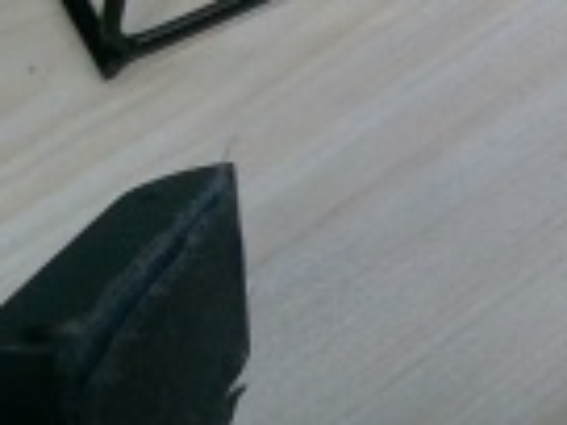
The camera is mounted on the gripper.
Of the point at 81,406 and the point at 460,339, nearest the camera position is the point at 81,406.
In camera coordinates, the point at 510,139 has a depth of 15.2 cm.
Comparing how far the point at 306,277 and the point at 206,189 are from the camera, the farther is the point at 306,277.
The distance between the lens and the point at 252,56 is 16.8 cm.
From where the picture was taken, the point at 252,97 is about 16.4 cm away.
